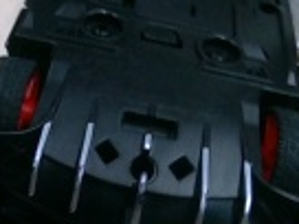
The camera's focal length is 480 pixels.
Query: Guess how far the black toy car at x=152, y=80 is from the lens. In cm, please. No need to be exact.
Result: 9 cm
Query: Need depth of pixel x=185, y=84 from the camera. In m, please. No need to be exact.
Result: 0.09 m
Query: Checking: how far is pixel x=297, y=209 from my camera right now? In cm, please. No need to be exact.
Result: 9 cm
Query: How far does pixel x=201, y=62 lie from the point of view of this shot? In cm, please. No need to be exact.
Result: 9 cm
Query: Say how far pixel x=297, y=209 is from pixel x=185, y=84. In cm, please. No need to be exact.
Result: 3 cm
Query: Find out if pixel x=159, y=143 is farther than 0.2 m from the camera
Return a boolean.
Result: False
